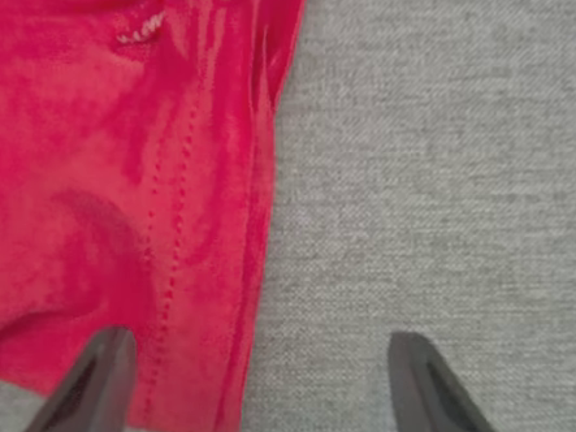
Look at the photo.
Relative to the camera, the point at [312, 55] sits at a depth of 137 mm.
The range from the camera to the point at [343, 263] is 130 mm.
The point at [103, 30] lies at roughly 135 mm from the camera.
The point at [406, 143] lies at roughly 134 mm from the camera.
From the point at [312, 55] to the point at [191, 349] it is 66 mm.
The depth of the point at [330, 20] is 139 mm.
